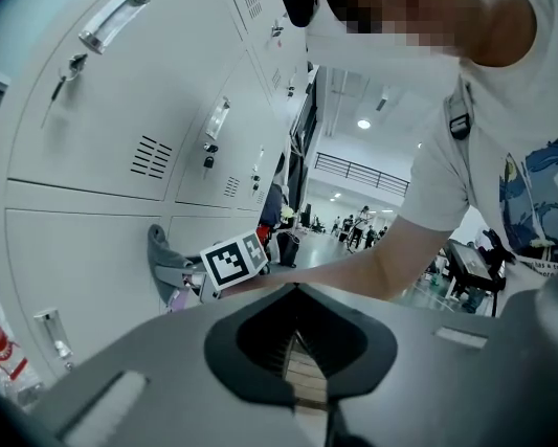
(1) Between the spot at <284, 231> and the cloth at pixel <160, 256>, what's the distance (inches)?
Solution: Looks like 70.9 in.
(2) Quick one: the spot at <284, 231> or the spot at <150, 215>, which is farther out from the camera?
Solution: The more distant is the spot at <284, 231>.
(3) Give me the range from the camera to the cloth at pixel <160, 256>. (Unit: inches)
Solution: I'd estimate 9.9 in.
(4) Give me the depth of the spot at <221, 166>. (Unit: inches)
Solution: Approximately 15.9 in.
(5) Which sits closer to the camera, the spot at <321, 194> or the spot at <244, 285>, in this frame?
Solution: Looks like the spot at <244, 285>.
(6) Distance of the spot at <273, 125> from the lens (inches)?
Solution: Somewhere near 23.4 in.
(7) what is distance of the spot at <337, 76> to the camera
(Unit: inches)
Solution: Its depth is about 129.1 in.
